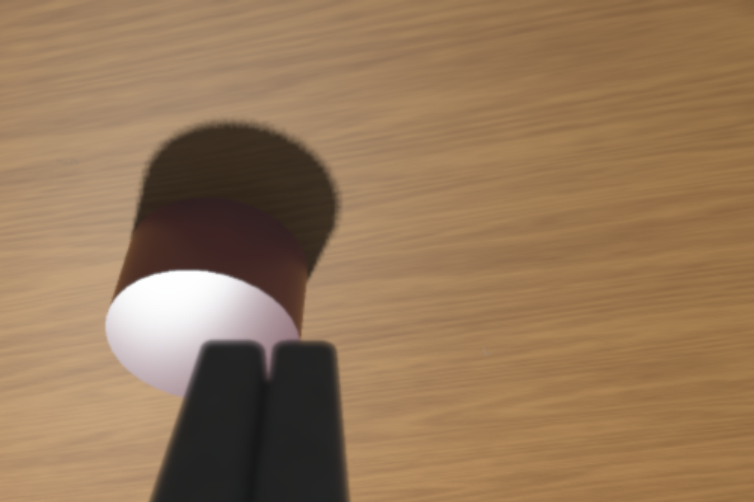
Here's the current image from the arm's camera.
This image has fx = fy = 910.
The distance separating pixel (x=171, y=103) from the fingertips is 4.7 in.
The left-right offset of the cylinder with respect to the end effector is 1.0 in left.
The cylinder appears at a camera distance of 7.9 in.
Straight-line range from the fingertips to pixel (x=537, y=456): 8.1 in.
